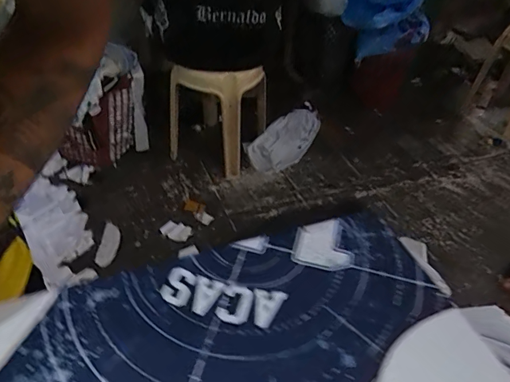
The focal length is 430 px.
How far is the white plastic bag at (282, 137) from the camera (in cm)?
187.1
